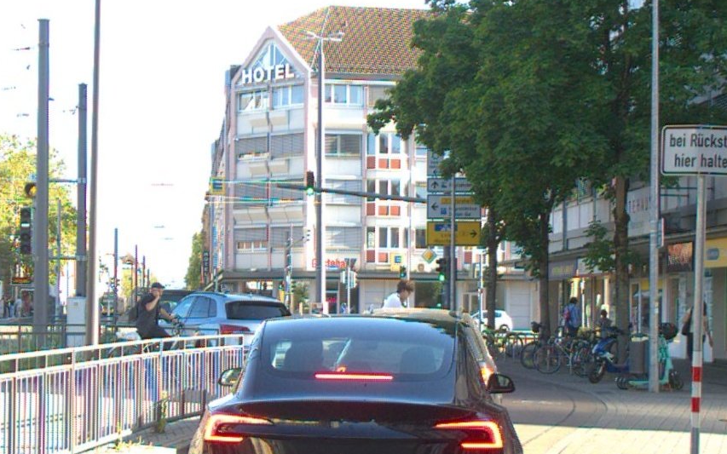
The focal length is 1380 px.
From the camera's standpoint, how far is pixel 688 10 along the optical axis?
29973 millimetres

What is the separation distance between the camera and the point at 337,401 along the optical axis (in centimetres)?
683

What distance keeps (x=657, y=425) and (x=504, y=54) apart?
15199 millimetres

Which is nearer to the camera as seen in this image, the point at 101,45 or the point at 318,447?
the point at 318,447

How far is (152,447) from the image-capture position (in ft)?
42.2

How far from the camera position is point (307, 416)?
22.8 ft

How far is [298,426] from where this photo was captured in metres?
6.78

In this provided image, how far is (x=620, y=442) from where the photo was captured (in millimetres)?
15543

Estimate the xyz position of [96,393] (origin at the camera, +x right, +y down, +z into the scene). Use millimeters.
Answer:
(-2372, 1409, 12081)

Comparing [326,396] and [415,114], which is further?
[415,114]

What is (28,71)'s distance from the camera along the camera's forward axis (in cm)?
2762

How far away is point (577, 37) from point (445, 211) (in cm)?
2181

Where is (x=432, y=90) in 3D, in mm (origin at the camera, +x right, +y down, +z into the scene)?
(1837, -3475, 37398)

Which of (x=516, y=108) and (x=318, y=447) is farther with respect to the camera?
(x=516, y=108)

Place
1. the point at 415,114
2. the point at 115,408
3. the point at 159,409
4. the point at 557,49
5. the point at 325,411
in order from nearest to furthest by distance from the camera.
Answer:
the point at 325,411 → the point at 115,408 → the point at 159,409 → the point at 557,49 → the point at 415,114

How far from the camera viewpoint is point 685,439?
52.5ft

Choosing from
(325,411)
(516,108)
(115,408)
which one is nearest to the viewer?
(325,411)

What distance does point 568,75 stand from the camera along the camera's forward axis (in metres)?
30.2

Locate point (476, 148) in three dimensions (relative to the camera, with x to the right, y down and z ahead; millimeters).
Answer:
(2806, -1861, 34747)

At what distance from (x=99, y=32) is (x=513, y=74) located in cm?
2184

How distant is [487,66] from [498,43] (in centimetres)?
130

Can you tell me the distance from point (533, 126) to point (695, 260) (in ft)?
42.4

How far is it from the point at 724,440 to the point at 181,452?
260 inches
